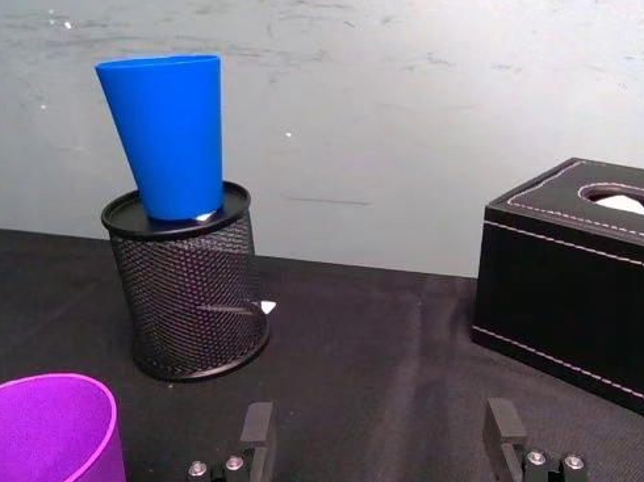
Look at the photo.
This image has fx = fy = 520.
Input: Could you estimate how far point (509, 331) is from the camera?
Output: 0.312 m
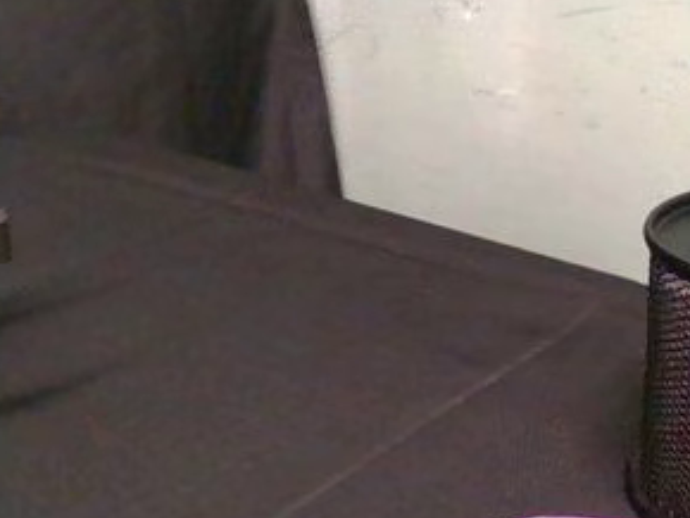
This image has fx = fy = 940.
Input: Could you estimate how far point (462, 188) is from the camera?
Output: 0.966 m
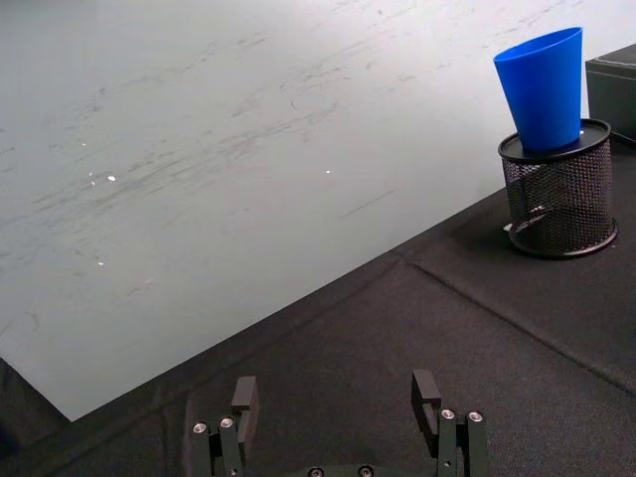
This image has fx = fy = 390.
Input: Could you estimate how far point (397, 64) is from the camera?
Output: 0.684 m
